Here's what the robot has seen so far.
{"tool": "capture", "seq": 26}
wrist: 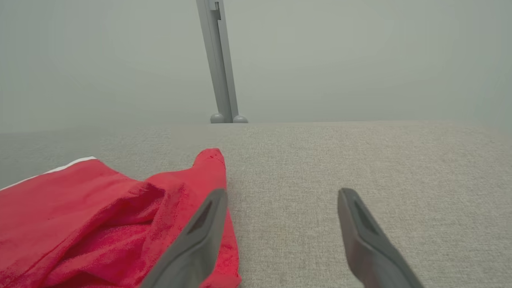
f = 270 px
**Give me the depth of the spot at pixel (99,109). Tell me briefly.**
About 32.3 inches.

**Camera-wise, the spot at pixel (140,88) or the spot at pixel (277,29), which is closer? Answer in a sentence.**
The spot at pixel (277,29) is in front.

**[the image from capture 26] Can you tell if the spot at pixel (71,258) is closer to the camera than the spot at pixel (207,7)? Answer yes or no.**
Yes.

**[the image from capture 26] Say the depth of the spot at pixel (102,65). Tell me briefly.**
Roughly 29.5 inches from the viewpoint.

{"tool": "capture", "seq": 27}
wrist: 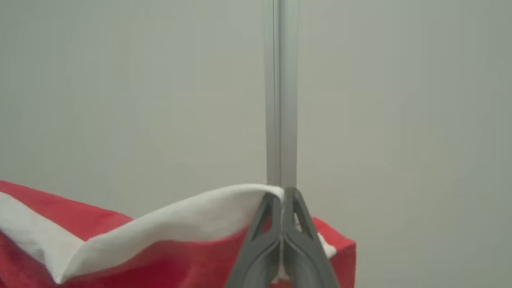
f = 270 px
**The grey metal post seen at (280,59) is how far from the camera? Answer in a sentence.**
The grey metal post seen at (280,59) sits about 20.6 inches away.

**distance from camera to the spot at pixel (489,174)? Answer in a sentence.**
The spot at pixel (489,174) sits about 15.6 inches away.

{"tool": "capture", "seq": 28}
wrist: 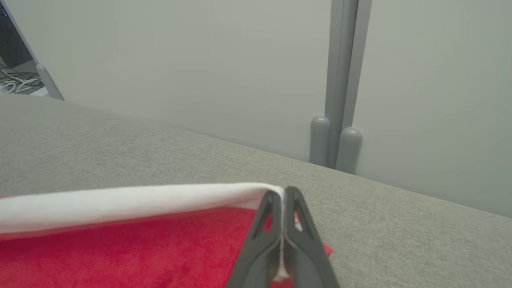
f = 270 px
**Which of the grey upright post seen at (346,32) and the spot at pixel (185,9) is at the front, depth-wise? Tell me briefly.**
the grey upright post seen at (346,32)

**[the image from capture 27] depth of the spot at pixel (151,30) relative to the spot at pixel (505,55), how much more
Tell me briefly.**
About 9.3 inches further away.

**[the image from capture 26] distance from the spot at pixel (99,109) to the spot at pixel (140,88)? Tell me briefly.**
About 6.2 inches apart.

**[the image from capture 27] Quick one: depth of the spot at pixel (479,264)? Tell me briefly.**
Looks like 16.1 inches.

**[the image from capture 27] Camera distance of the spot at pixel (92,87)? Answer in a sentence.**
It's 24.5 inches away.

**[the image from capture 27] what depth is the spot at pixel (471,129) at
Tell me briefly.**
15.8 inches from the camera.

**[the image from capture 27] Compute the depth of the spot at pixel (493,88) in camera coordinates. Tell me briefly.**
15.2 inches from the camera.

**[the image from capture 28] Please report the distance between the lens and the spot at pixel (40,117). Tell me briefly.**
Depth: 15.5 inches.

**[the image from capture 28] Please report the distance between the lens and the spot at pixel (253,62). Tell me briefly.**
Estimated at 22.0 inches.

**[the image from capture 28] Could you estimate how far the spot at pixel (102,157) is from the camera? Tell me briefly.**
Around 11.1 inches.

